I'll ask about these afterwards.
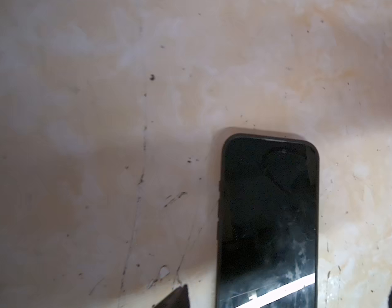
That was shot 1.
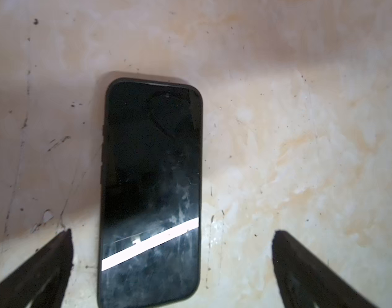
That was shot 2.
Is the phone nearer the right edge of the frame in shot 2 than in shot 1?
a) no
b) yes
a
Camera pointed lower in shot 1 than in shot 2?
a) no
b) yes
a
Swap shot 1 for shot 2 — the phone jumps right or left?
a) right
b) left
b
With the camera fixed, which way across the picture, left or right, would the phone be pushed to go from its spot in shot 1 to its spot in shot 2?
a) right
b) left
b
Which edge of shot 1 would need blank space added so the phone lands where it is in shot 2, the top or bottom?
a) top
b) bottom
b
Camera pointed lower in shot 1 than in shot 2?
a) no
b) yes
a
